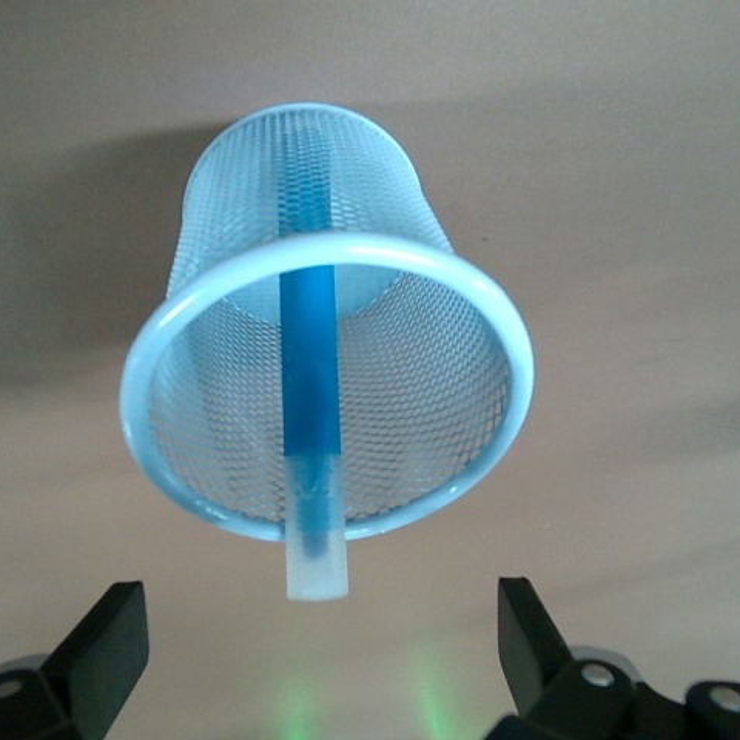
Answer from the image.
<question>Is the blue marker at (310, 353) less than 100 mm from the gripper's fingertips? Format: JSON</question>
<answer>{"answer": true}</answer>
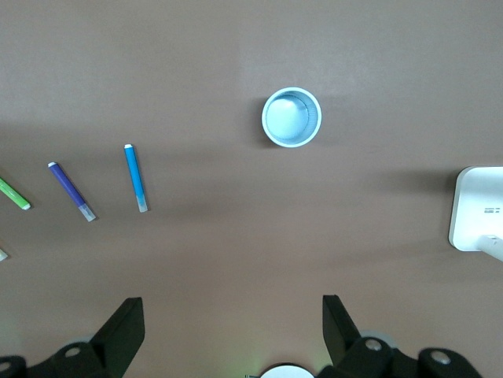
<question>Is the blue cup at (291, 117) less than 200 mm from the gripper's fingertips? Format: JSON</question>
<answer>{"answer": false}</answer>
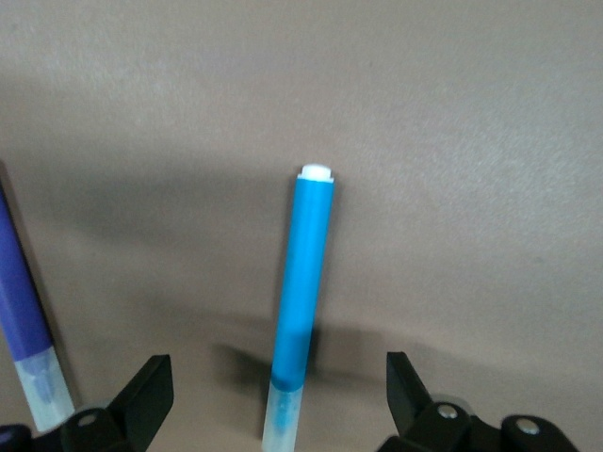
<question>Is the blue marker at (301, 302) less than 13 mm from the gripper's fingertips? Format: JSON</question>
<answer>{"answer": false}</answer>
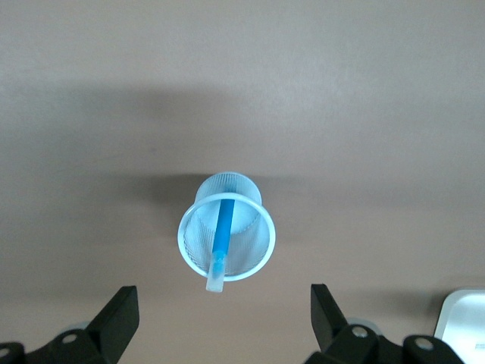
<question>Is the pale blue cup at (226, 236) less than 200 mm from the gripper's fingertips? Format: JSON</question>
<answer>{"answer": true}</answer>
